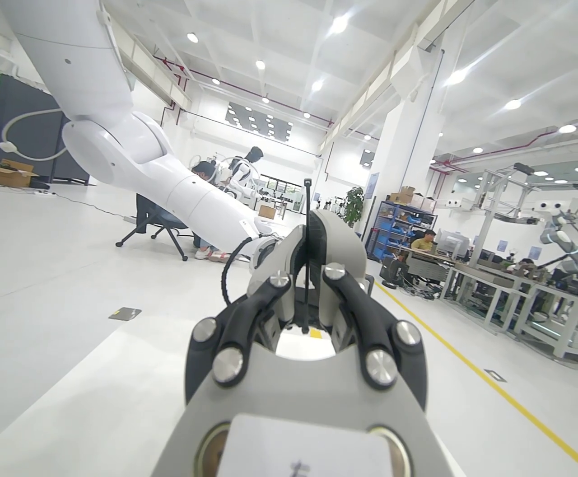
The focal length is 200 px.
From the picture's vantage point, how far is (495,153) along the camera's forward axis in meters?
5.800

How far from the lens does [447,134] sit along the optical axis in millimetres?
5922

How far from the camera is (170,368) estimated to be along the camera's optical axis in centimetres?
33.6

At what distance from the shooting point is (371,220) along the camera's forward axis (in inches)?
200.94

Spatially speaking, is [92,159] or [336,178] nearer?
[92,159]

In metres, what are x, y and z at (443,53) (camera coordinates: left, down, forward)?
(-2.929, -3.641, 4.300)

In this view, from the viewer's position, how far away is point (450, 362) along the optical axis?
1.794 m

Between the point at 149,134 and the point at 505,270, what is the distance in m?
4.745

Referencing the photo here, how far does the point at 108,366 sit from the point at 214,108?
8264 millimetres

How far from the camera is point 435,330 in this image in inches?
91.60

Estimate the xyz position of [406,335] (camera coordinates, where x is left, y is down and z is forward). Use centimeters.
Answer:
(-3.6, 4.0, 7.2)

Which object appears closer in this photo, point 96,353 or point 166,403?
point 166,403

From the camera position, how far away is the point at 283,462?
43 mm

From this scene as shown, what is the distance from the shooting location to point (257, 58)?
540.8 centimetres

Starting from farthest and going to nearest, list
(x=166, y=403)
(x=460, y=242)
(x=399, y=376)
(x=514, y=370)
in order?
(x=460, y=242)
(x=514, y=370)
(x=166, y=403)
(x=399, y=376)

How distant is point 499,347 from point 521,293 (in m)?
1.013

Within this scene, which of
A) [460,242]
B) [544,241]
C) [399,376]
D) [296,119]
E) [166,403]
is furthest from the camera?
[296,119]

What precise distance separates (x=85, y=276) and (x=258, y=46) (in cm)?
600.2

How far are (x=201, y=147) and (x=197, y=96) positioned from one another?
1705mm

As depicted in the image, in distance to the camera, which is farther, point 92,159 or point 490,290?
point 490,290

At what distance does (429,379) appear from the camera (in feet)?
4.935

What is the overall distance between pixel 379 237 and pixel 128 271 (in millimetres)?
4770

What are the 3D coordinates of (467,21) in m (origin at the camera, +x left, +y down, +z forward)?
(-2.960, -3.721, 3.679)
